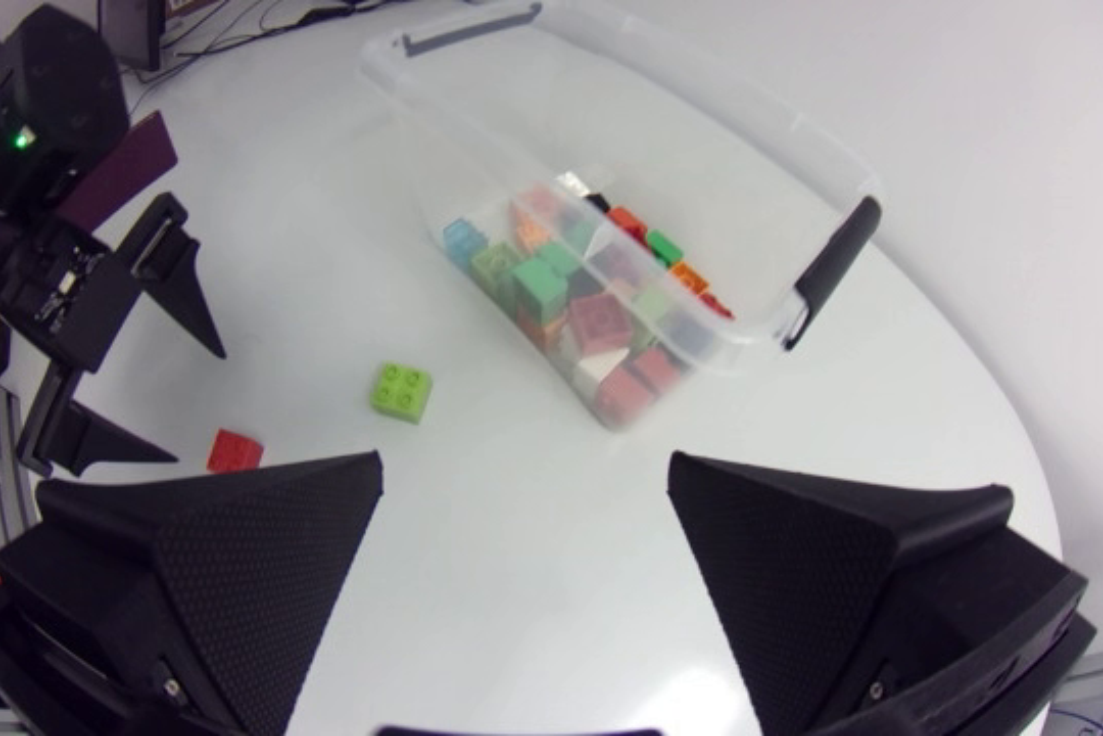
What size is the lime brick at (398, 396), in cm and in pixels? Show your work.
Physical size ≈ 3.6 cm
Edge pixels: (392, 418), (409, 366)
Apparent size = √((409 - 392)² + (418 - 366)²) = 55 px
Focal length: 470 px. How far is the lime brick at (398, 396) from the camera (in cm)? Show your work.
Distance from the camera = focal length · physical size / apparent size = 470 · 3.6 / 55 = 30.8 cm
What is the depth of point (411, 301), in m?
0.349
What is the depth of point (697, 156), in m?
0.293
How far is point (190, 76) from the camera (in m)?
0.567
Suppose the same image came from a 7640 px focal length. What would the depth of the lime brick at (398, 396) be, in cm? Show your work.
Distance from the camera = focal length · physical size / apparent size = 7640 · 3.6 / 55 = 500.1 cm
